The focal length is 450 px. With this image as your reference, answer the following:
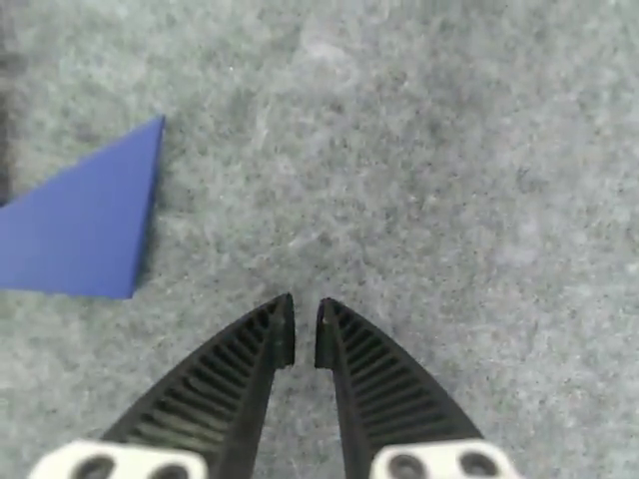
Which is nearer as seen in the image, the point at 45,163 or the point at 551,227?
the point at 45,163

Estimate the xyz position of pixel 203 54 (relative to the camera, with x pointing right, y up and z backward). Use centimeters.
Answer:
(-3.1, 5.0, -12.6)

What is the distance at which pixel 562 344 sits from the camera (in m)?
0.146

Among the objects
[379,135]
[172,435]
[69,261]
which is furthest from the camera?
[379,135]

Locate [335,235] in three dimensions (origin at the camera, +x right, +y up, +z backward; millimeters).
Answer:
(6, 0, -132)

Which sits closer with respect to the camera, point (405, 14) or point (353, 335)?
point (353, 335)

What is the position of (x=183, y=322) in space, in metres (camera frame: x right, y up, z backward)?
(-0.036, -0.024, -0.125)

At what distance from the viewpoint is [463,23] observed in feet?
0.454

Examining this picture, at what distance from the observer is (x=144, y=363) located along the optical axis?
0.123 metres

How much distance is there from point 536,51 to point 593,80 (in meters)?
0.022

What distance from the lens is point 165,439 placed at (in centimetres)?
7.8

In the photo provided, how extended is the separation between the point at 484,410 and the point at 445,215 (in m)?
0.062

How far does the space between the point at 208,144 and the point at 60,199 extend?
3.9cm

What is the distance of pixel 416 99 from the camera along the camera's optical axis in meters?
0.136

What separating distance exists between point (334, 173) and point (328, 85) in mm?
25

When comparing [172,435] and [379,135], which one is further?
[379,135]

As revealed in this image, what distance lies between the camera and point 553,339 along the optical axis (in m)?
0.146

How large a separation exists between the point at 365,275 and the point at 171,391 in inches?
2.56

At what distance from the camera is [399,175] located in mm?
136

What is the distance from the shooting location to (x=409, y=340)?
0.137 metres

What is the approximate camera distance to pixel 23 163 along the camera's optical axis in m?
0.118

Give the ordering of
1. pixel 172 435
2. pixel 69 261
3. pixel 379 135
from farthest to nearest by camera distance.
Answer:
pixel 379 135 → pixel 69 261 → pixel 172 435

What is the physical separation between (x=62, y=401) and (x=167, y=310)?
0.035 metres
